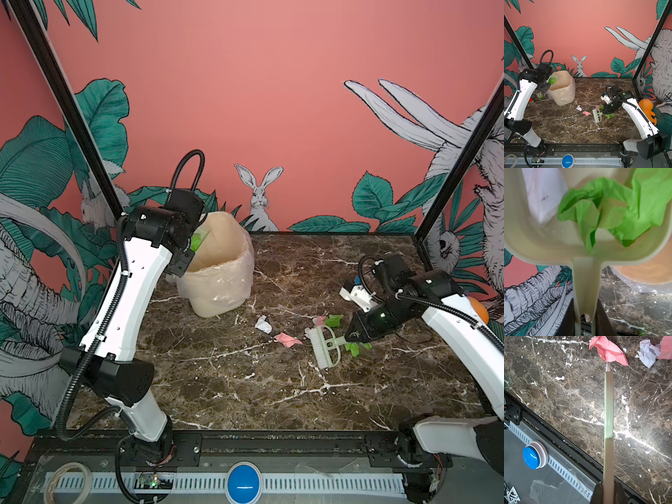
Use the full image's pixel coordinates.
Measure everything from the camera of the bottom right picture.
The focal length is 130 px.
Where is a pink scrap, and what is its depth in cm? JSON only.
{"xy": [608, 349], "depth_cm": 25.8}
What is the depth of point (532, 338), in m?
0.35
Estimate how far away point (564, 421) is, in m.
0.36
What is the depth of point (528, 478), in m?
0.50
